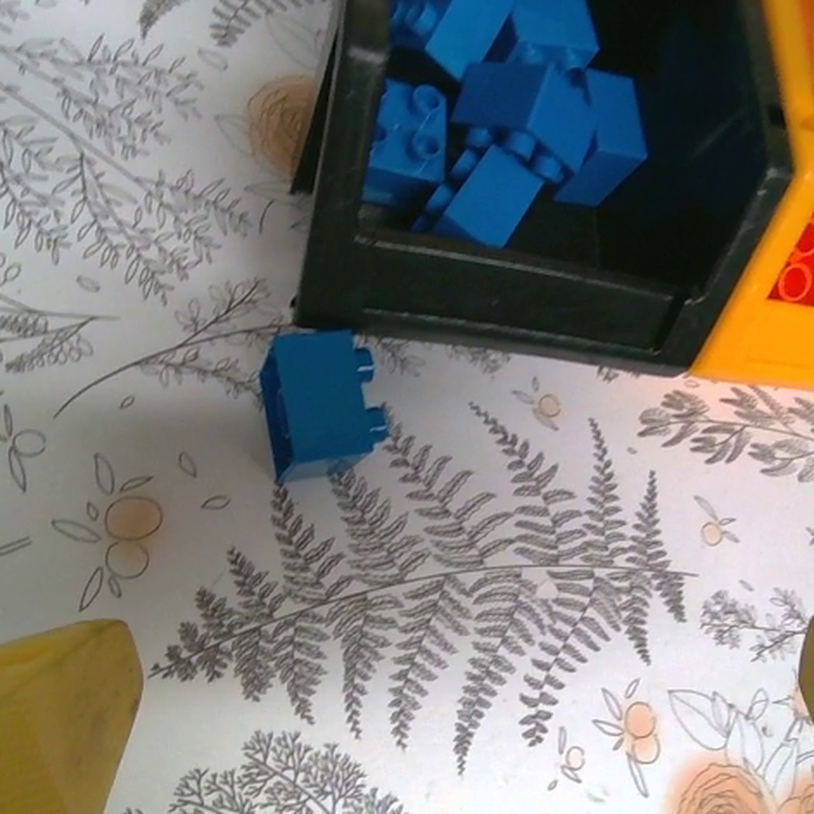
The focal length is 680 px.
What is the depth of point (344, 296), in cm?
16.4
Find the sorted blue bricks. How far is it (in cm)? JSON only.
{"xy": [531, 114], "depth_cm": 18.8}
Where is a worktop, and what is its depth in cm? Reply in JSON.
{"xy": [108, 209], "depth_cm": 18.4}
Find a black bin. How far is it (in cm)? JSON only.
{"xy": [488, 305], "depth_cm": 17.8}
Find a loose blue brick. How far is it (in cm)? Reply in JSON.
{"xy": [318, 403], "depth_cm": 16.0}
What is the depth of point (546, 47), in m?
0.216
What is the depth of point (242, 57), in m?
0.212
